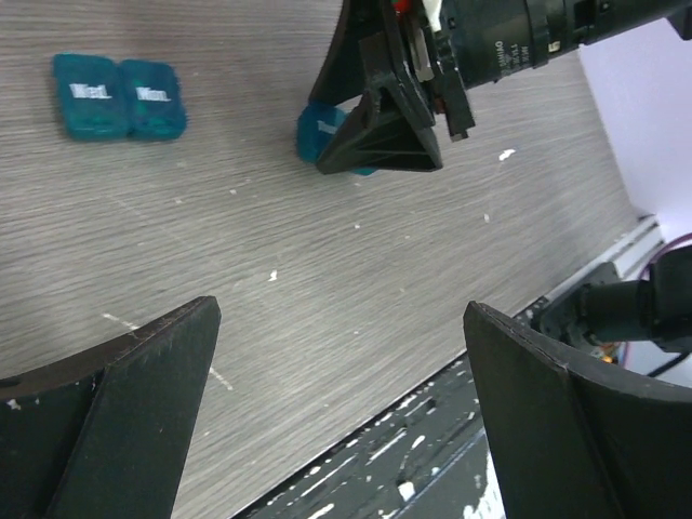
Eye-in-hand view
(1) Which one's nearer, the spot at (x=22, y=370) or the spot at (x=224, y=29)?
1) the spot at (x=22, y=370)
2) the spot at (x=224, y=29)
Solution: 1
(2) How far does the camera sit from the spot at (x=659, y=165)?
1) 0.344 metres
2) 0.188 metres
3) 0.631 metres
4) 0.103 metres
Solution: 3
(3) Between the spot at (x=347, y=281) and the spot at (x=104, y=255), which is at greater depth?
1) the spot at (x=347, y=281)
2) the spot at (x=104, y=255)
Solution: 1
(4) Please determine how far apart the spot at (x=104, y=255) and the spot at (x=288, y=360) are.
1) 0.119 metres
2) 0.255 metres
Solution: 1
